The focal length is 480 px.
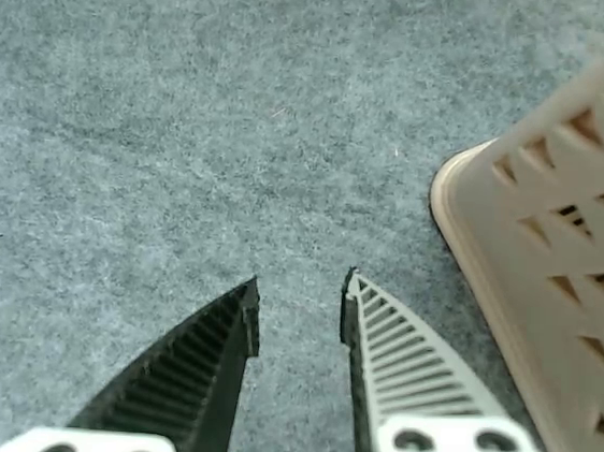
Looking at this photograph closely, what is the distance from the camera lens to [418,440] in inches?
2.85

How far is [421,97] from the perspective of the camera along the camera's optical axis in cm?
17.4

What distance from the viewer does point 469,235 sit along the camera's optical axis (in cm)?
15.6

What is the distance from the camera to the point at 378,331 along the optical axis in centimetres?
10.0

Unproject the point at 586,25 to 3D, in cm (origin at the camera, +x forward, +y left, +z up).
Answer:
(18.1, -10.4, 7.4)

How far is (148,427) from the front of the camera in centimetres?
8.1

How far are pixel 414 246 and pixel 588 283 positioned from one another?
6.3 cm

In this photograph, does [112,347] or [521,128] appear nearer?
[521,128]

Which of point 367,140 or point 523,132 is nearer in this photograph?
point 523,132

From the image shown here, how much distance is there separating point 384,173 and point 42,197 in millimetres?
117

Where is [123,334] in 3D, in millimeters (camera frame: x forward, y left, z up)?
(158, 59, -36)

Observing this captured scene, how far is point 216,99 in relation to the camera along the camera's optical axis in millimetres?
171

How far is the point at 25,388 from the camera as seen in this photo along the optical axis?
0.154 metres

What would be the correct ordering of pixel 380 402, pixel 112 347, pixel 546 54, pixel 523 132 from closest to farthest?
pixel 380 402 < pixel 523 132 < pixel 112 347 < pixel 546 54

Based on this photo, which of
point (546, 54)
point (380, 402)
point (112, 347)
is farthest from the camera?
point (546, 54)

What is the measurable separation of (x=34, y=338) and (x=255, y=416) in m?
0.076

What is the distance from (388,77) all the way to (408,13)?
0.026 metres

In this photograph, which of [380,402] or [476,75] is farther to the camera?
[476,75]

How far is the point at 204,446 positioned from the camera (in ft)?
0.283

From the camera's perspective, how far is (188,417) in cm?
8.6

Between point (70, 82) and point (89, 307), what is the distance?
3.13 inches

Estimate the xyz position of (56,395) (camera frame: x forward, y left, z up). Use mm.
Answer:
(154, 79, -54)
